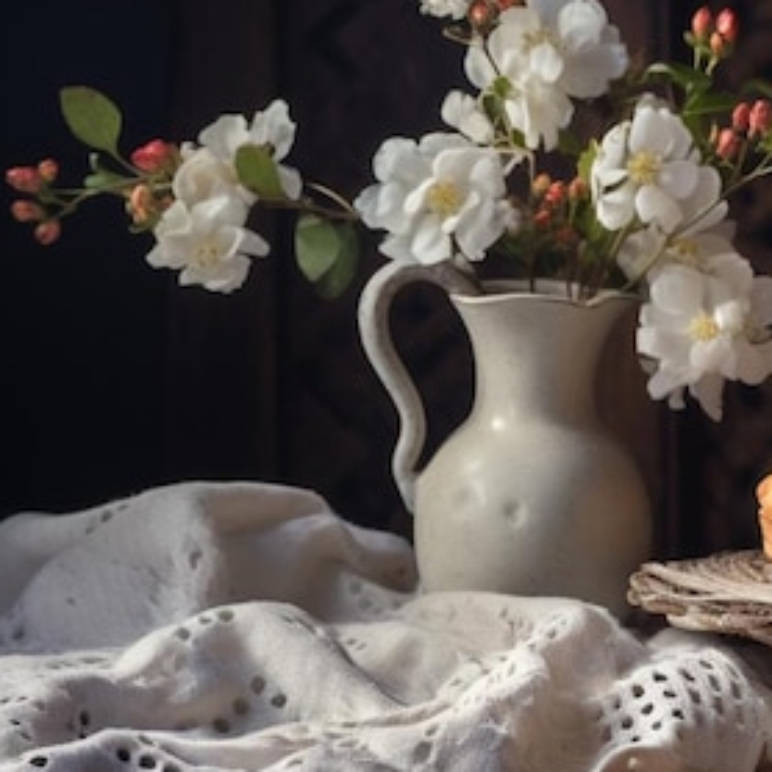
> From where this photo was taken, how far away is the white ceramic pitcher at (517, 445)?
Maybe 1.65 m.
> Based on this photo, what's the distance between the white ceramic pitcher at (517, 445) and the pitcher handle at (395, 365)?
approx 0.10 m
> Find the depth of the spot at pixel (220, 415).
Around 1.92 m.
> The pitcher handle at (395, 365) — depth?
Roughly 1.71 m.
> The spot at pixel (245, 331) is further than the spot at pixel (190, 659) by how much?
Something like 0.43 m.
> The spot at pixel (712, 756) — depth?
It's roughly 1.42 m from the lens.
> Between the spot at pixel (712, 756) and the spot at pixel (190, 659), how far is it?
About 0.24 m, straight-line.
